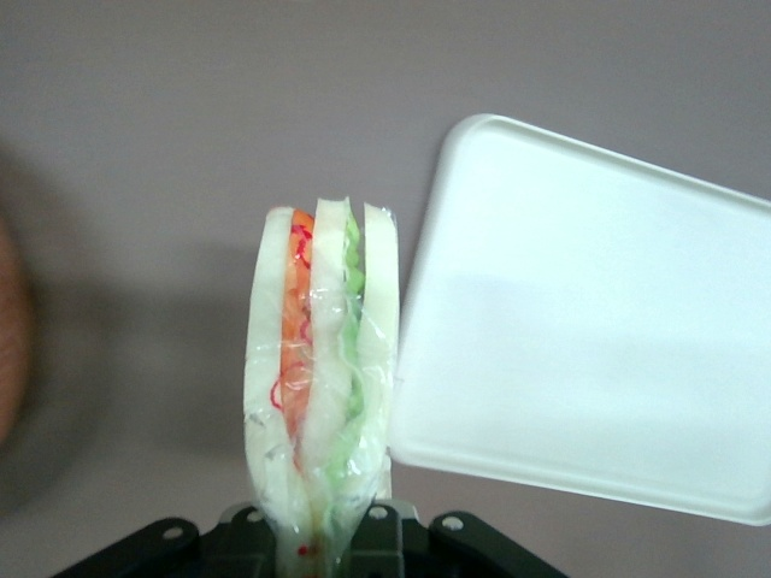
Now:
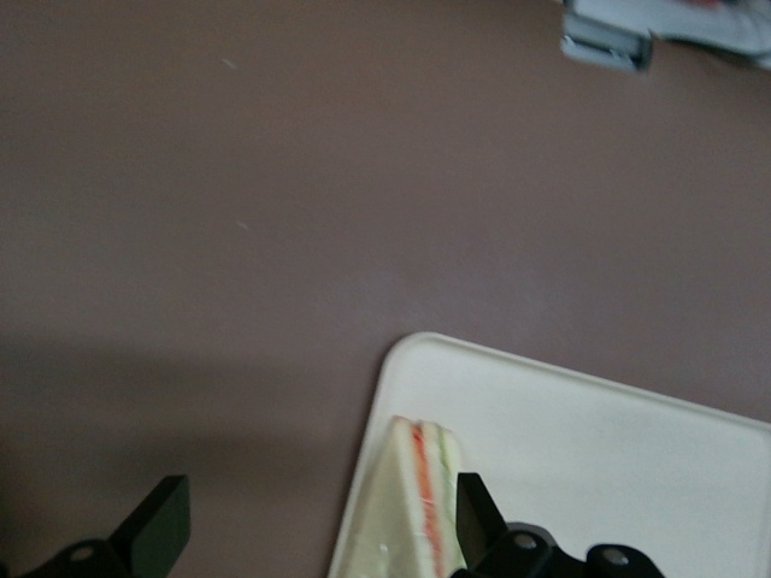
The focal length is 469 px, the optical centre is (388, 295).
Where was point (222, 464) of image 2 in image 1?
hidden
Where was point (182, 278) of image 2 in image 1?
[231, 65]
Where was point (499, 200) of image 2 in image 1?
out of view
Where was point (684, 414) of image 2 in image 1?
[745, 215]
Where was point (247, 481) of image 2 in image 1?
hidden
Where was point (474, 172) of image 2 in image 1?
out of view
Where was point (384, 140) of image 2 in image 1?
out of view
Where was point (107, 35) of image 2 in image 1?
out of view
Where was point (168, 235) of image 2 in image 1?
[212, 17]
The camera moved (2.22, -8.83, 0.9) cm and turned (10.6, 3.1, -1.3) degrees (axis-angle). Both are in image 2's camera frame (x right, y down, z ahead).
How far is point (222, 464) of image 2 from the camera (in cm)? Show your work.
Same point in image 1: hidden, so can't triangulate
Depth ≈ 32.4 cm
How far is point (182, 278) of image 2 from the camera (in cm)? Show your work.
Same point in image 1: (231, 65)
Lens distortion: small
Without the rotation = (231, 65) rotated by (-10.6, -3.1, 1.3) degrees = (218, 158)
Shift in y = 158 − 278 = -120 px
Pixels from centre = 158 − 295 = -137 px
Depth = (focal length × move down − pixels from centre × move ahead) / shift = (469 × (-8.83) − (-137) × 0.9) / (-120) = (-4141.27 − (-123.3)) / (-120) = -4017.97 / (-120) = 33.5 cm
